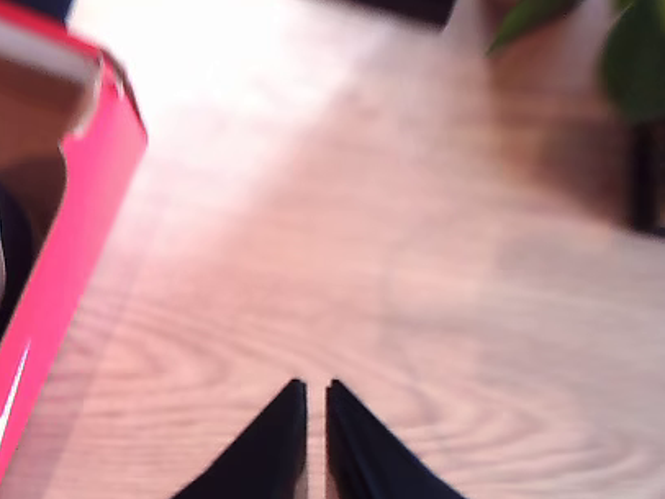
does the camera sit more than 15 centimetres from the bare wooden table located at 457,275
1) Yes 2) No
1) Yes
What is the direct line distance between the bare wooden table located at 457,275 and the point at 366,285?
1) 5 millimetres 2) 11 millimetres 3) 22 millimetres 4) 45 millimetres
4) 45 millimetres
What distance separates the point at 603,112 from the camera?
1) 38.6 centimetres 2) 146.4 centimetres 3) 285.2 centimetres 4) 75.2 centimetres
1) 38.6 centimetres
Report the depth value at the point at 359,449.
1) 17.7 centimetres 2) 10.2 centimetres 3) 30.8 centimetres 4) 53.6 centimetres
2) 10.2 centimetres
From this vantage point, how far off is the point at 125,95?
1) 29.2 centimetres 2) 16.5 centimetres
1) 29.2 centimetres
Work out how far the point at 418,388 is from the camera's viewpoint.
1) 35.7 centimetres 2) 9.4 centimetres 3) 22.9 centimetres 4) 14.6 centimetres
1) 35.7 centimetres
